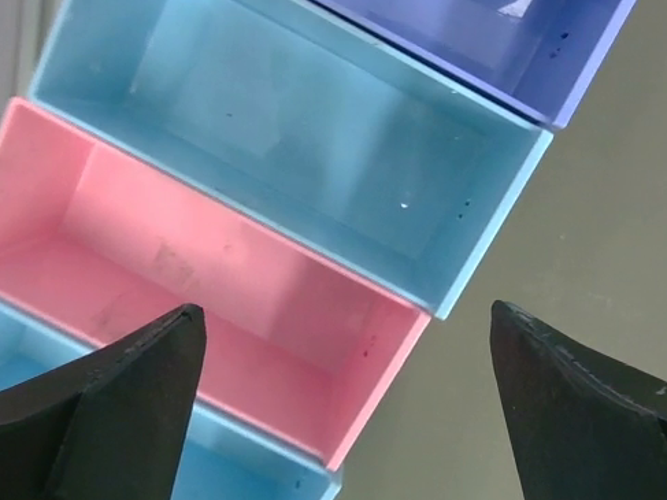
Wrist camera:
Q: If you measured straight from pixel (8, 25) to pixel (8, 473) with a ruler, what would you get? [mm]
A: 260 mm
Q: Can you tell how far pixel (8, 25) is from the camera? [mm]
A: 256 mm
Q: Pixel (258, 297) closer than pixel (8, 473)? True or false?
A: false
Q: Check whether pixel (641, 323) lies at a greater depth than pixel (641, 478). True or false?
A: true
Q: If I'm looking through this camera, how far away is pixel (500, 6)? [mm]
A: 236 mm
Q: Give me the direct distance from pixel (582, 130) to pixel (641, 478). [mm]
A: 209 mm
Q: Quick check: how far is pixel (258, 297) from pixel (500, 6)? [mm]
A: 178 mm
